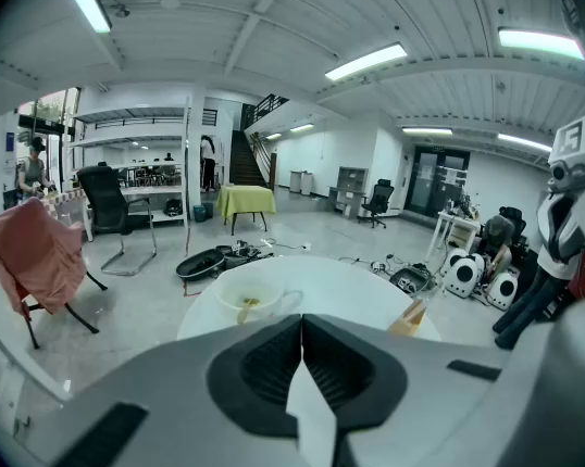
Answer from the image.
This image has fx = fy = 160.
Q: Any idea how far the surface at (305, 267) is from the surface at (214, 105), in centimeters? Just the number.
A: 870.0
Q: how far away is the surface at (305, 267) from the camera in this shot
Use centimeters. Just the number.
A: 43.4
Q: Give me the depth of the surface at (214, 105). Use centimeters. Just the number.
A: 587.4
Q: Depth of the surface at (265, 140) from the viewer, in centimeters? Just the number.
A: 589.0
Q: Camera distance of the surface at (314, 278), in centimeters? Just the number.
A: 39.5
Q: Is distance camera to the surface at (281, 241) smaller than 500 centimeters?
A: Yes.
